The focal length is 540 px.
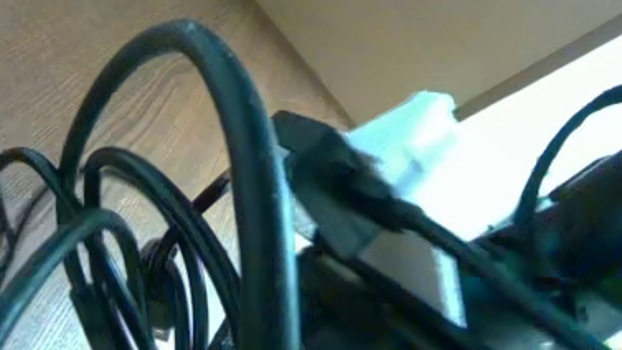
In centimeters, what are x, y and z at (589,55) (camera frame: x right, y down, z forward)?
(44.7, -19.3, 88.6)

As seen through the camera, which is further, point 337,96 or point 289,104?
point 337,96

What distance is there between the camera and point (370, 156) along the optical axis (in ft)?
0.500

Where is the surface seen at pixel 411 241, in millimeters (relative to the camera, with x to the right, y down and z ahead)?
(29, 20, 161)

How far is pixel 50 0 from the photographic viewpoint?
0.410m

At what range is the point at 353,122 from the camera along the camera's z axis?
39.21 inches

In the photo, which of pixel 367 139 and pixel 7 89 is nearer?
pixel 367 139

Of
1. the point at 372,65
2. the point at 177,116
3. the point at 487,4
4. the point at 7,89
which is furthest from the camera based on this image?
the point at 372,65

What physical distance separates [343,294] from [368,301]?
10 millimetres

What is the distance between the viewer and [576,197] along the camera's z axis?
0.195 meters

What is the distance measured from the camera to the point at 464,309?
0.169 m

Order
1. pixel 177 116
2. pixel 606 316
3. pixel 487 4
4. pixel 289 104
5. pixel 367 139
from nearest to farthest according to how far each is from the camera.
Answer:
pixel 367 139
pixel 606 316
pixel 177 116
pixel 289 104
pixel 487 4

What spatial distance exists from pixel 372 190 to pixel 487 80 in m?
0.833

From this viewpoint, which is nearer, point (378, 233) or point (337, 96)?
point (378, 233)

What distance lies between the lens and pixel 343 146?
15.3 cm

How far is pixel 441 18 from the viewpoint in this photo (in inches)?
34.63

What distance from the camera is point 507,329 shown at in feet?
0.560

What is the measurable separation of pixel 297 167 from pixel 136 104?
0.319 m

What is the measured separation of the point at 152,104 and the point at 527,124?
2.379 feet

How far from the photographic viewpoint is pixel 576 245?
192mm

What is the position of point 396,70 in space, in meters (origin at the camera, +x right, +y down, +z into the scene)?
(0.147, -0.181, 0.932)

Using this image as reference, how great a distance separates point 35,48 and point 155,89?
0.126 metres

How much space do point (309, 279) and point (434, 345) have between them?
0.054m
